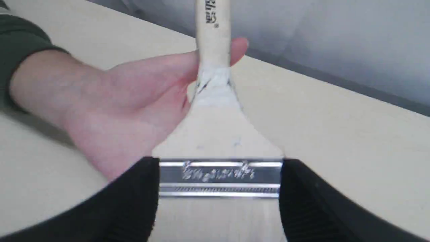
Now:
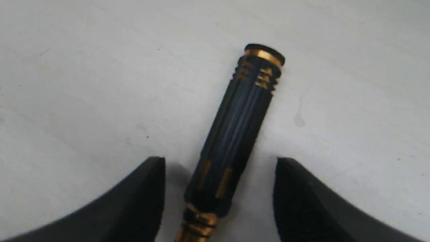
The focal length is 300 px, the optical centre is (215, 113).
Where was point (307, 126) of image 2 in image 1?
out of view
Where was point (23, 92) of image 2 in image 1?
out of view
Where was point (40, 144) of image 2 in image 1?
out of view
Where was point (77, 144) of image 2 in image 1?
out of view
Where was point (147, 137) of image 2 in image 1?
out of view
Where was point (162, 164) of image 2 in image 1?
on the gripper
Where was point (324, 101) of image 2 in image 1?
out of view
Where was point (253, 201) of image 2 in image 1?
out of view
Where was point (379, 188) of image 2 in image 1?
out of view
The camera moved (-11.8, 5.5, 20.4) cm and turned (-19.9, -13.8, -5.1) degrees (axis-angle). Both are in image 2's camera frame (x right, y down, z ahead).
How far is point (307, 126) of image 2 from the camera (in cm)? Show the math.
In image 1: out of view, so can't triangulate
Depth ≈ 12.5 cm
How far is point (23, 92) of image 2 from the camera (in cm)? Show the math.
In image 1: out of view, so can't triangulate
Depth ≈ 14.3 cm
